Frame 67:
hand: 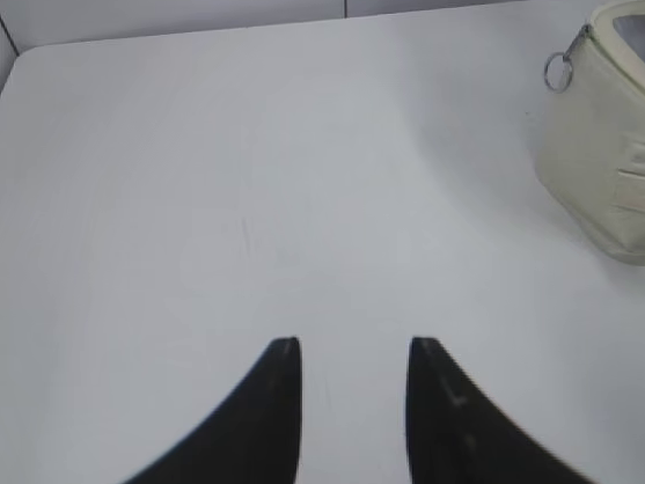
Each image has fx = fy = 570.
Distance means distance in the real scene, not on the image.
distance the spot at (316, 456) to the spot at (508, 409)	117 millimeters
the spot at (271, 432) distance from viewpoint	85 millimeters
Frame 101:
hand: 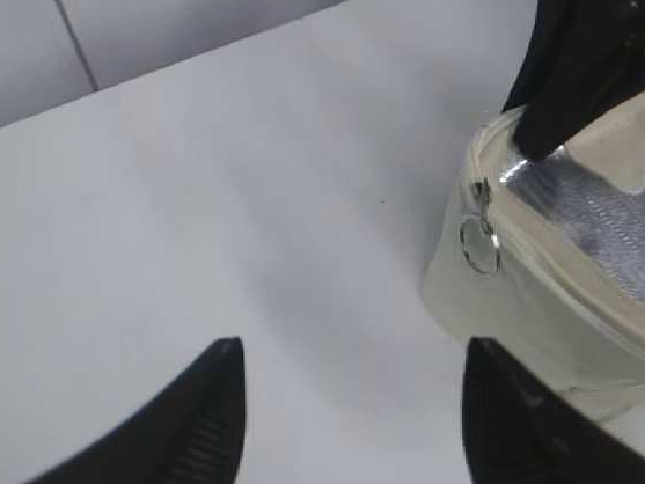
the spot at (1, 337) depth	325 millimeters
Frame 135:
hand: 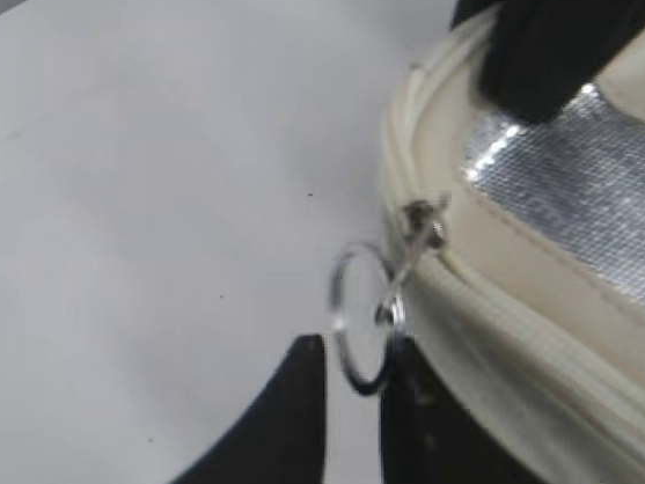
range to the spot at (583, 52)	122 millimeters
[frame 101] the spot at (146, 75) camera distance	446 millimeters
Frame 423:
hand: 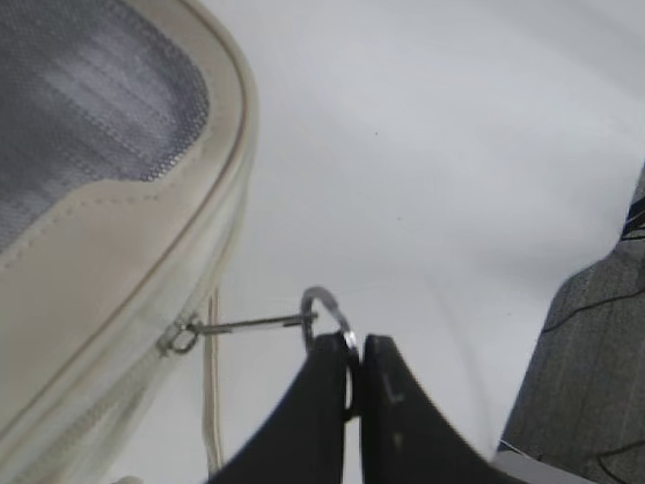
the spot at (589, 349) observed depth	1165 millimeters
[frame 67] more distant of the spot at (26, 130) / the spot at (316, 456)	the spot at (26, 130)
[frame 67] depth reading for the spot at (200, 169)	508 millimeters
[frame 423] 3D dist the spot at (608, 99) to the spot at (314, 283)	249 millimeters
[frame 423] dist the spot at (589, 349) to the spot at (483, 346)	1023 millimeters
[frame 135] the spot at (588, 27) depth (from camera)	118 millimeters
